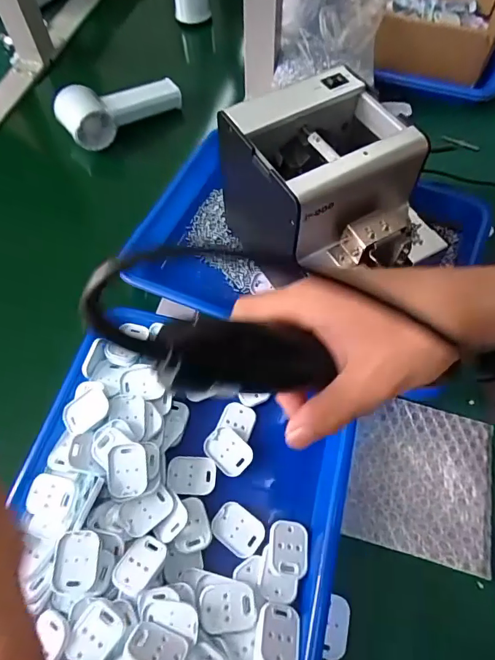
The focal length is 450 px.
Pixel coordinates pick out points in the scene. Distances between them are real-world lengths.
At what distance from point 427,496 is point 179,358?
0.277 metres

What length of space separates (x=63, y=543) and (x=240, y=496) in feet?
0.442

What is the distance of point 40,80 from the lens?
625 mm

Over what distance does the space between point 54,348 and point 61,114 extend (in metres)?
0.382

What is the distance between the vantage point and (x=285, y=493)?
1.191ft

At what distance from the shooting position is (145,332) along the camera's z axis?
0.417m

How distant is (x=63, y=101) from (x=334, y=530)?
0.530 meters

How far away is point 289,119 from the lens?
36.3 centimetres

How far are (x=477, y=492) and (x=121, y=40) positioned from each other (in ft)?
2.880

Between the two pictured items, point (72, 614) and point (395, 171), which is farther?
point (395, 171)

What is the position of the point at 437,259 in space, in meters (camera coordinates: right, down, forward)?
(0.163, -0.061, 0.382)

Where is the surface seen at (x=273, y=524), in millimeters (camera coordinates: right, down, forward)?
(20, 152, 349)

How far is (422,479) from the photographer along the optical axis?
375 millimetres

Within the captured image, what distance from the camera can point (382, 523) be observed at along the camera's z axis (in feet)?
1.166

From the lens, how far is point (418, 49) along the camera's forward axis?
55.9 cm

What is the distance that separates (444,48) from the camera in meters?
0.557

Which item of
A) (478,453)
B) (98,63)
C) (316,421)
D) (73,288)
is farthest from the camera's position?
(98,63)

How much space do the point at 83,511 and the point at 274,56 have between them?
532 millimetres

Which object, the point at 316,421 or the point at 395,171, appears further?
the point at 395,171

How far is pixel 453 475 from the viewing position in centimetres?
37.3

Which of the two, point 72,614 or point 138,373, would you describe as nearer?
point 72,614

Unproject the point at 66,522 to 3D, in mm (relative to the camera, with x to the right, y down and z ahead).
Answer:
(-135, 144, 333)

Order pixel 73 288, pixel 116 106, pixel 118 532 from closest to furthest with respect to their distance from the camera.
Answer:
pixel 118 532 < pixel 116 106 < pixel 73 288
